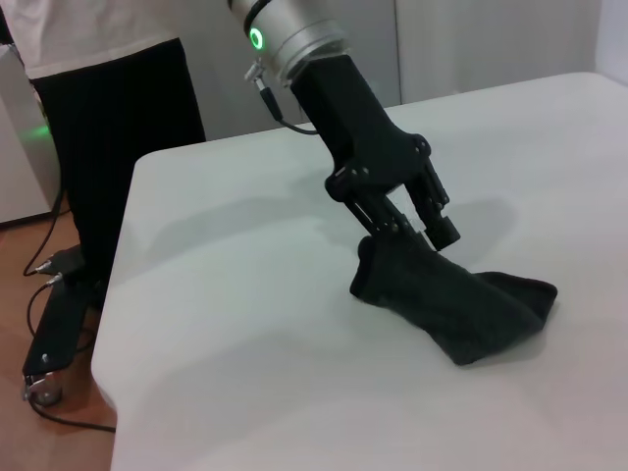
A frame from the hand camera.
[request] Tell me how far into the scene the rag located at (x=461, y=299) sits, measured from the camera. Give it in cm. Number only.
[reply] 38
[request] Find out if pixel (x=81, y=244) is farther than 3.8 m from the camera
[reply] No.
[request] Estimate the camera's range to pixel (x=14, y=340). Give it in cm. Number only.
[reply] 157
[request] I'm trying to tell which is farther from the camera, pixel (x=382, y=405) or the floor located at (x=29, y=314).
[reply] floor located at (x=29, y=314)
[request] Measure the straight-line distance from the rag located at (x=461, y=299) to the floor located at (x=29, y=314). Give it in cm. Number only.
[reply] 154
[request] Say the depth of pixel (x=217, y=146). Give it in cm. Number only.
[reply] 70
